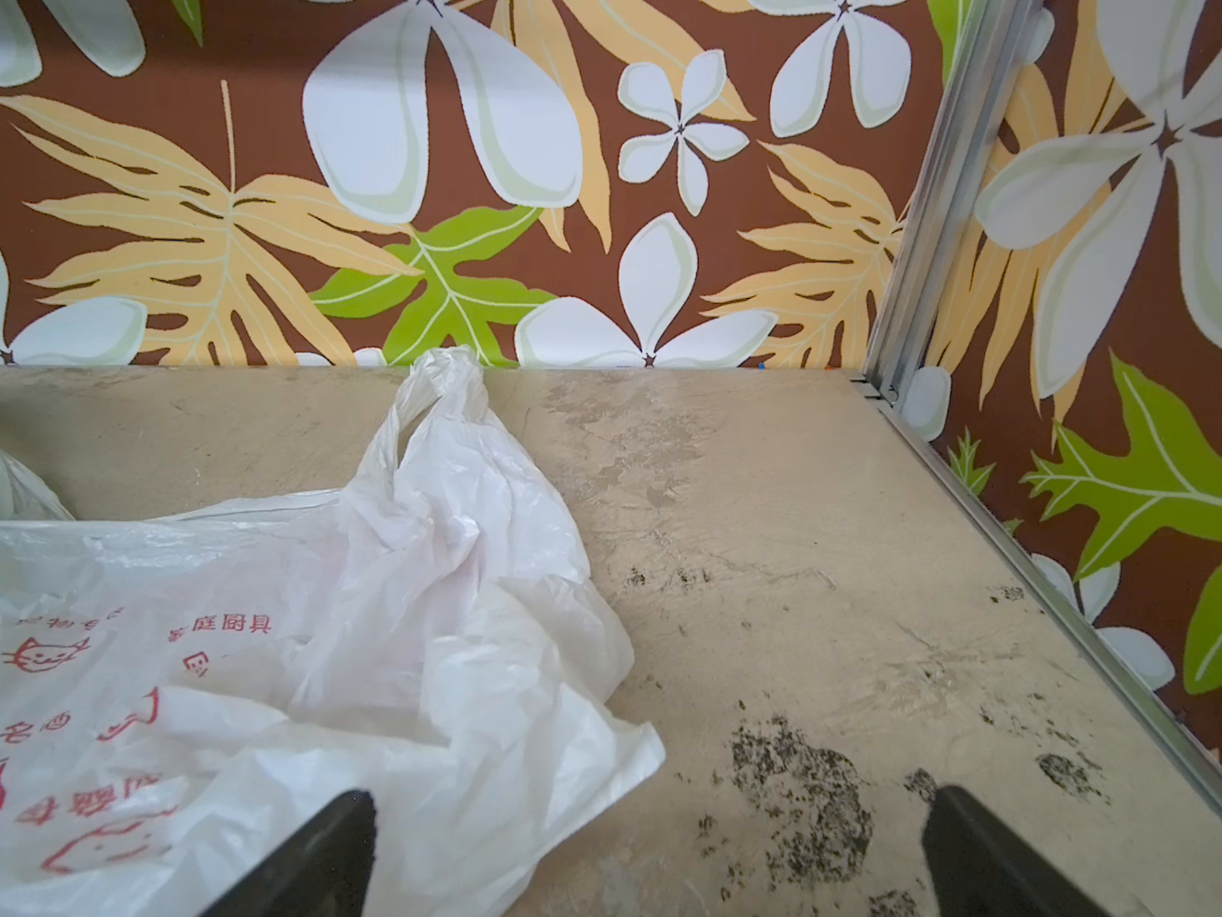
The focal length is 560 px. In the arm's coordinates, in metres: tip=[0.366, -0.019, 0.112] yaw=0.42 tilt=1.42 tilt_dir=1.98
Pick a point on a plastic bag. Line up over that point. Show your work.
Plastic bag: at (198, 660)
Going straight down, the gripper lands: below the picture
Error right in the picture ≈ -0.146 m
Error up in the picture ≈ 0.073 m
Picture right, in the arm's axes = (cos(yaw), sin(yaw)) = (cos(0.42), sin(0.42)) = (0.913, 0.408)
Picture up, in the arm's axes = (-sin(yaw), cos(yaw)) = (-0.408, 0.913)
Move = error right × picture right + error up × picture up = -0.146 × (0.913, 0.408) + 0.073 × (-0.408, 0.913) = (-0.163, 0.007) m
New position = tip + move = (0.366, -0.019) + (-0.163, 0.007) = (0.203, -0.012) m
Length of the move = √((-0.163)² + 0.007²) = 0.163 m
Lined up before the move (within 0.02 m)? 0.163 ≥ 0.02, so no
